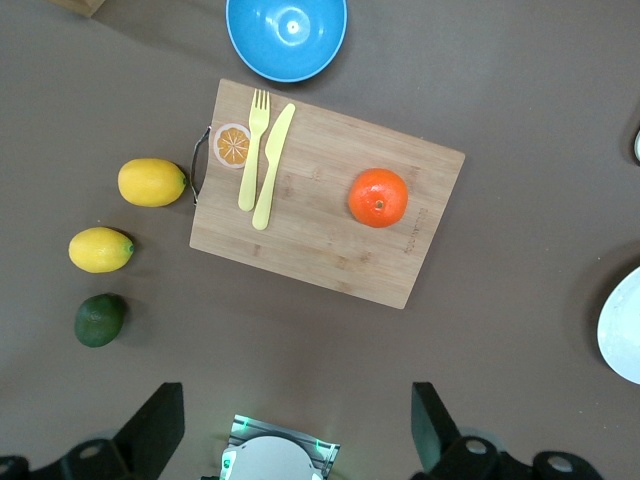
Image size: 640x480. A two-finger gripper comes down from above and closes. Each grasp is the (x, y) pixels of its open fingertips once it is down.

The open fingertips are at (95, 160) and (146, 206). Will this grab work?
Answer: No

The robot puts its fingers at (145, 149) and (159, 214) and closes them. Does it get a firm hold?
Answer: Yes

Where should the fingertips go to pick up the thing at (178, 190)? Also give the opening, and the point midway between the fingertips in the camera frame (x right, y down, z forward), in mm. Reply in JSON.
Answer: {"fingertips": [[150, 151], [158, 212]], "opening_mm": 82, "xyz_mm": [-224, -82, 514]}

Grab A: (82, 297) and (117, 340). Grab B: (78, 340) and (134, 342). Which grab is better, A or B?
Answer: A

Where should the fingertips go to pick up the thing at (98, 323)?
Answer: [[80, 300], [121, 337]]

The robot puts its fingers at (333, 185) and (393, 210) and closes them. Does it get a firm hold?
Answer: No

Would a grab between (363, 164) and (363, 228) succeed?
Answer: Yes

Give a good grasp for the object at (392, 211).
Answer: [[344, 209], [411, 184]]

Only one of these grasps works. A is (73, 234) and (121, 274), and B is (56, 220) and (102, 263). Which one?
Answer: A

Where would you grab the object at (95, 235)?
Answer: [[85, 221], [123, 273]]

